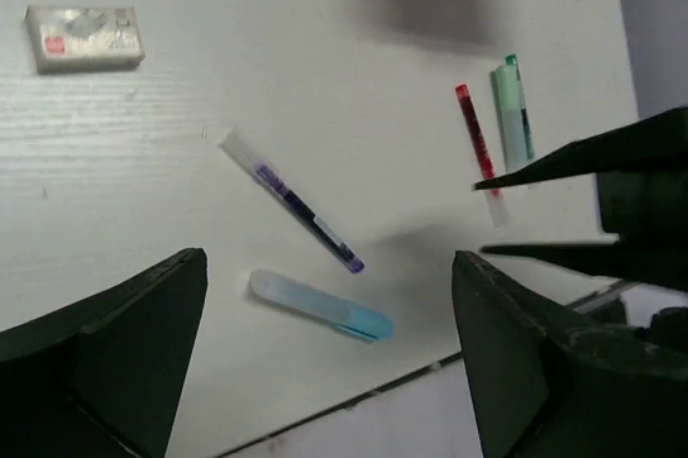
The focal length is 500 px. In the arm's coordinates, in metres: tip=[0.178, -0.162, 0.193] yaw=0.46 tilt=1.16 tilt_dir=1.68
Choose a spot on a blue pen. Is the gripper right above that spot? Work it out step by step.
Blue pen: pixel (237, 148)
Going straight down, the gripper lands at: (148, 270)
Offset right in the picture ≈ 0.052 m
Offset up in the picture ≈ 0.082 m
Picture right, in the arm's axes = (cos(yaw), sin(yaw)) = (cos(0.46), sin(0.46)) = (0.896, 0.444)
Picture up, in the arm's axes = (-sin(yaw), cos(yaw)) = (-0.444, 0.896)
Move = offset right × picture right + offset up × picture up = 0.052 × (0.896, 0.444) + 0.082 × (-0.444, 0.896) = (0.010, 0.097) m
Target = tip + move = (0.178, -0.162) + (0.010, 0.097) = (0.188, -0.065) m
Distance to move = √(0.010² + 0.097²) = 0.098 m
Lined up (within 0.02 m)? 0.098 ≥ 0.02, so no
